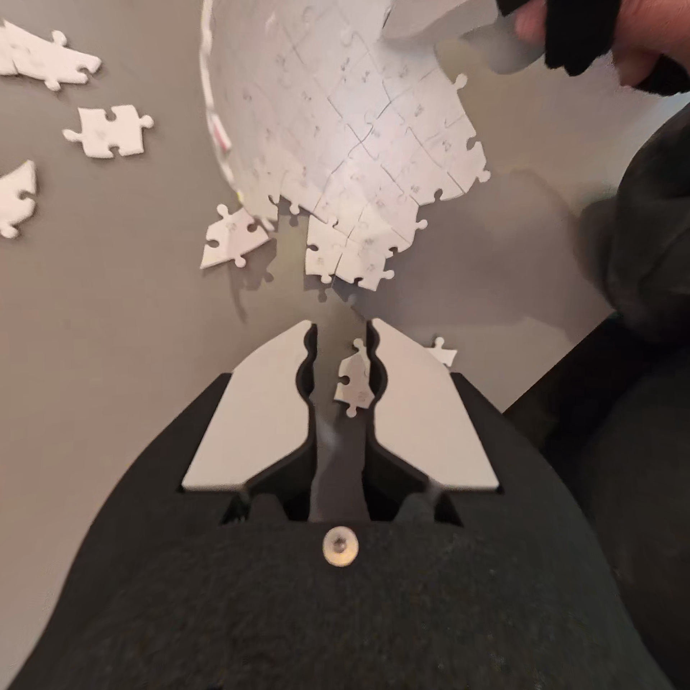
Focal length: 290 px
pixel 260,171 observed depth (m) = 0.145
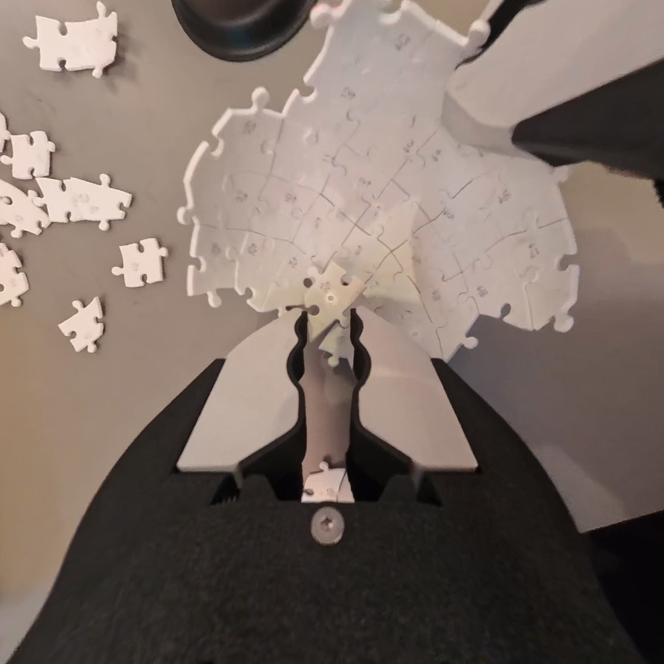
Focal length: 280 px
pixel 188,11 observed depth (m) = 0.151
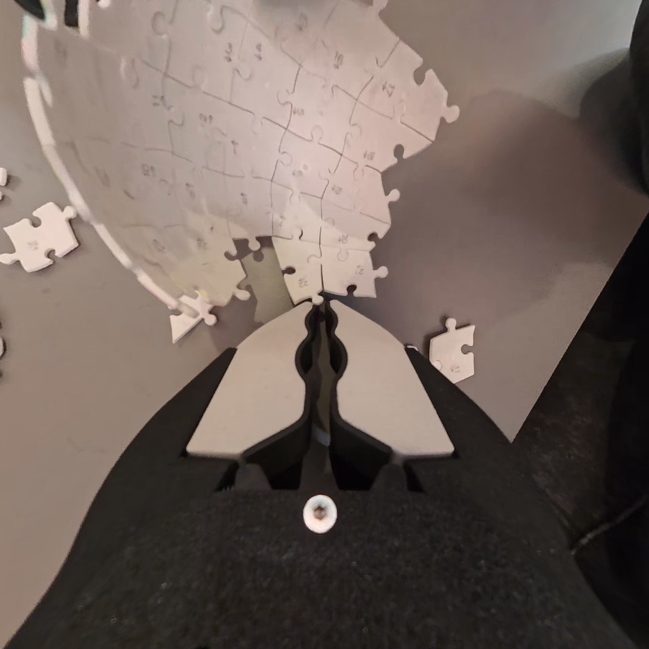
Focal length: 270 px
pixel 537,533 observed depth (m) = 0.050
